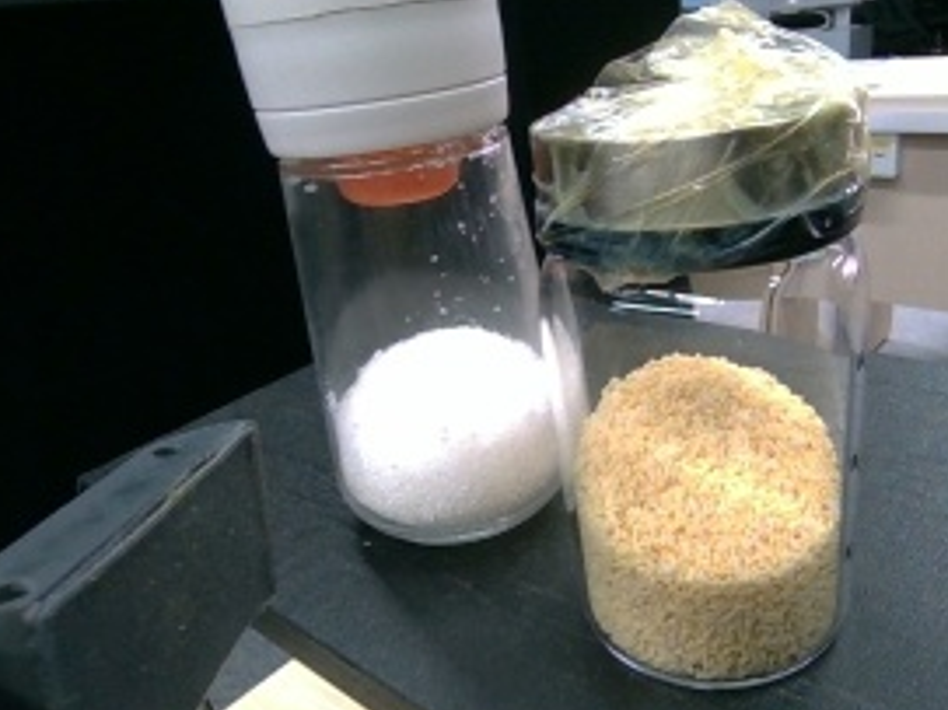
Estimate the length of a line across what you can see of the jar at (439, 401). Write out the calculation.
Physical size ≈ 9.6 cm
Opposite edges: (398, 153), (462, 540)
Size in the image = √((462 - 398)² + (540 - 153)²) = 392 px
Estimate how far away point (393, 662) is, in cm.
16.8
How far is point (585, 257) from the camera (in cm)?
12.0
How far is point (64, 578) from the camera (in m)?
0.060
